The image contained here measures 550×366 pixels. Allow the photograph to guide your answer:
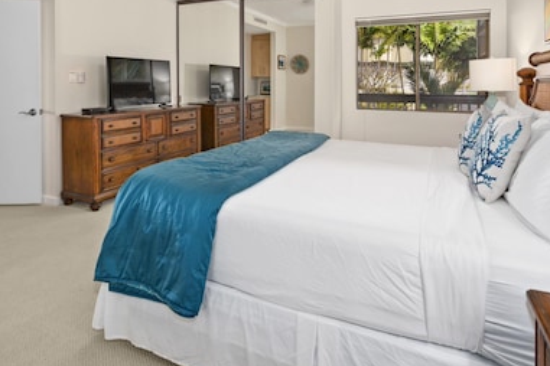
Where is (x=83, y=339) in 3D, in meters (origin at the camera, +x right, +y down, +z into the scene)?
(-0.94, 0.76, 2.12)

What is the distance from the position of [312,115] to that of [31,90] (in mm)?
3105

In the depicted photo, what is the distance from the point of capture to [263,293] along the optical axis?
1.62 metres

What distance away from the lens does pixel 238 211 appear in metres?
1.67

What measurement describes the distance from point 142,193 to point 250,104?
12.8ft

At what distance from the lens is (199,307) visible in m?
1.70

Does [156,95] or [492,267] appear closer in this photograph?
[492,267]

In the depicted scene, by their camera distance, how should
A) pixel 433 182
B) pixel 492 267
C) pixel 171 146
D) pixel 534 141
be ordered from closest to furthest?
1. pixel 492 267
2. pixel 534 141
3. pixel 433 182
4. pixel 171 146

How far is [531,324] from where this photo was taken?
1215mm

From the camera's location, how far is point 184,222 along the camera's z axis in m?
1.71

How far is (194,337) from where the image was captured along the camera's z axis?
182cm

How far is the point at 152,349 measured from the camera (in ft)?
6.42

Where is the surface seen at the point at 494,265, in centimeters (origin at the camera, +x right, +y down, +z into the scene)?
(65, 24, 125)

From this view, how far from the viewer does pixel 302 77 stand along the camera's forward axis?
5.14m

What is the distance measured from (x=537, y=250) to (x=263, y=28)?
475cm

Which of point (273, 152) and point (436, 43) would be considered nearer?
point (273, 152)

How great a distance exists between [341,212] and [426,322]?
463mm

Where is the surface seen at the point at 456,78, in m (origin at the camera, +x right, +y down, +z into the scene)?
(2.02, -1.17, 4.52)

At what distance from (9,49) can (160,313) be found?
367cm

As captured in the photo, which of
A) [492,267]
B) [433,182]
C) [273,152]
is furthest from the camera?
[273,152]

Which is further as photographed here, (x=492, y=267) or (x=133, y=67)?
(x=133, y=67)

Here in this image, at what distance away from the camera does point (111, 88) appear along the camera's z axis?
439 cm

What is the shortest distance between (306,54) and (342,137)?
44.5 inches
